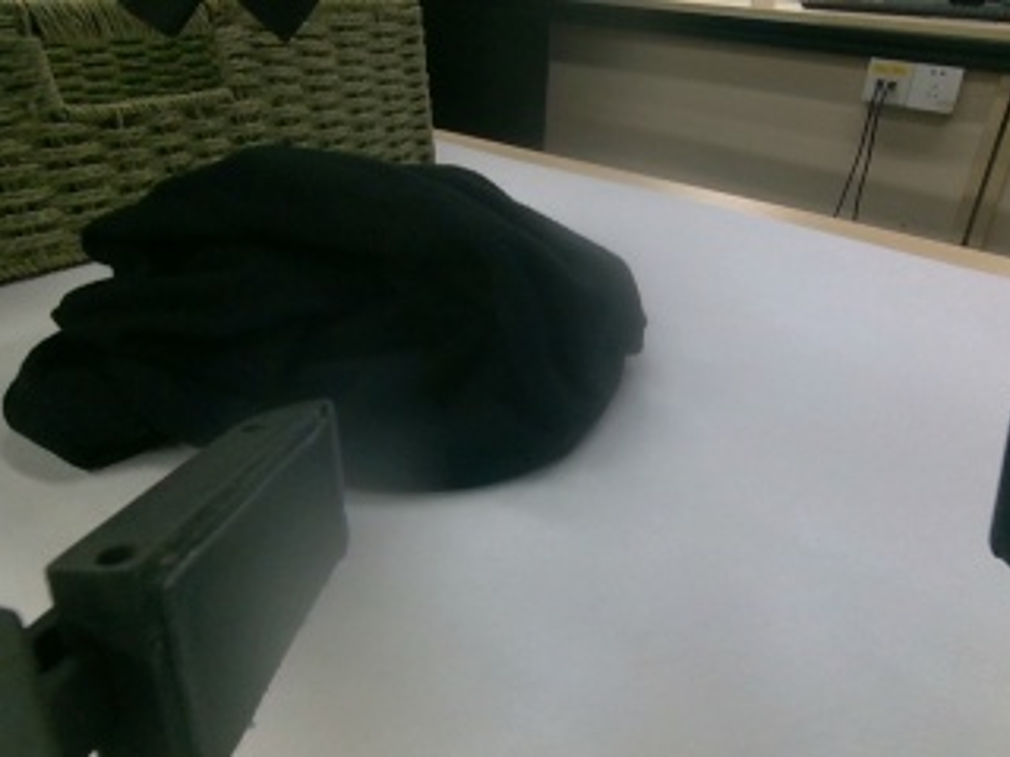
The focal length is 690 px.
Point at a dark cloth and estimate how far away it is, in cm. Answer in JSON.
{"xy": [351, 279], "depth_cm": 22.8}
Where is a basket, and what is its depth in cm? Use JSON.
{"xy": [184, 102], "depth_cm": 36.3}
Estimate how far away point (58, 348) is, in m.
0.219
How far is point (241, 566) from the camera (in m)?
0.068
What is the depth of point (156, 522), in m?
0.063
